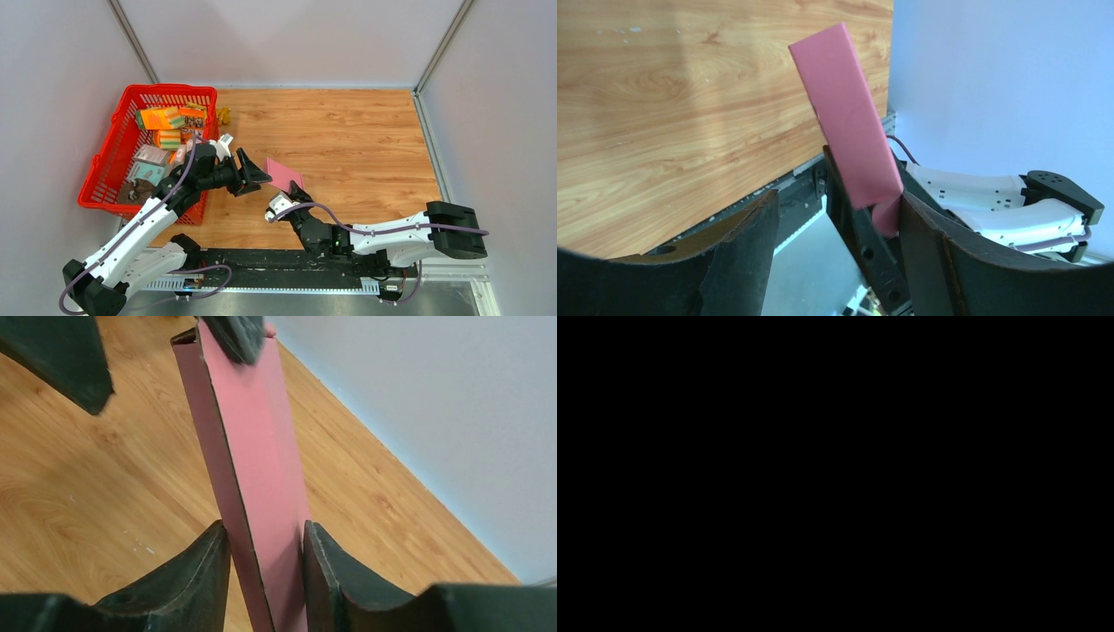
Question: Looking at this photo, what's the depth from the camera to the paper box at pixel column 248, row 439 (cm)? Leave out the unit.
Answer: 11.3

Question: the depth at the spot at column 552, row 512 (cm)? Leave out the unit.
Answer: 69.3

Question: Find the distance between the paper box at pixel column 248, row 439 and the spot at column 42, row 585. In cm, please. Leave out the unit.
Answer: 23.5

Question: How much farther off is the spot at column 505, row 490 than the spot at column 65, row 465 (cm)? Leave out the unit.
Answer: 38.8

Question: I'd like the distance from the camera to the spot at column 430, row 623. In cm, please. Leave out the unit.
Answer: 3.5

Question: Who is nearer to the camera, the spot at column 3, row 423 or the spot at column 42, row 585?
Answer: spot at column 42, row 585

